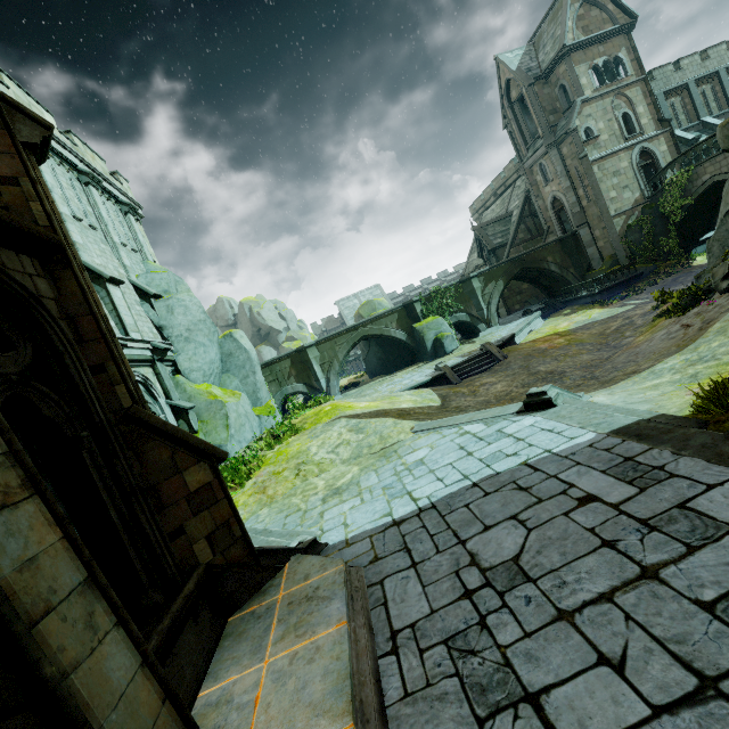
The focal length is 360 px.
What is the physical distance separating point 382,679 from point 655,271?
107 ft

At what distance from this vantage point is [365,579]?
5043 millimetres

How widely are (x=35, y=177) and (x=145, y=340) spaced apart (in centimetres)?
987

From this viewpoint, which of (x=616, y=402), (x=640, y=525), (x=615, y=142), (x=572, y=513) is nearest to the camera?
(x=640, y=525)

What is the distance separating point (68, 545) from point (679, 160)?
37090 millimetres

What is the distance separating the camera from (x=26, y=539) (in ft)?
7.91

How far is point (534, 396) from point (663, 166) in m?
32.6

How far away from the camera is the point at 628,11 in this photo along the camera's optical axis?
28062mm

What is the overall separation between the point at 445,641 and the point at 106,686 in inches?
111

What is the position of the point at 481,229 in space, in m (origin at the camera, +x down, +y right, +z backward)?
(-14.78, 12.78, -39.91)

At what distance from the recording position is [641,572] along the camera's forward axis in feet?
11.2

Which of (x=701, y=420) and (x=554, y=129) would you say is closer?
(x=701, y=420)

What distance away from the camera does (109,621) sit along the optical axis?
2.65 metres

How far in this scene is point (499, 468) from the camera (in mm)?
6531

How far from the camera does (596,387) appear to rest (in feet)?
37.1

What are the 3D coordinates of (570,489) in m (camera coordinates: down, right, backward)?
(1.74, 2.87, -5.09)

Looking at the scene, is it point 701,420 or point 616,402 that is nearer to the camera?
point 701,420

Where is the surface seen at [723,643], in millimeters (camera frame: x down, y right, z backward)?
(1991, 2569, -2605)

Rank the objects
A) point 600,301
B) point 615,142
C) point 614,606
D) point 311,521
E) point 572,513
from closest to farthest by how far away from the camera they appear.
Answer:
point 614,606 → point 572,513 → point 311,521 → point 600,301 → point 615,142

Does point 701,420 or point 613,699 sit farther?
point 701,420

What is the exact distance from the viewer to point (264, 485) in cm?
1094

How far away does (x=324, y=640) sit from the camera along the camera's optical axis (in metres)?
3.83

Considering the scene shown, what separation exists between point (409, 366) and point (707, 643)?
1089 inches
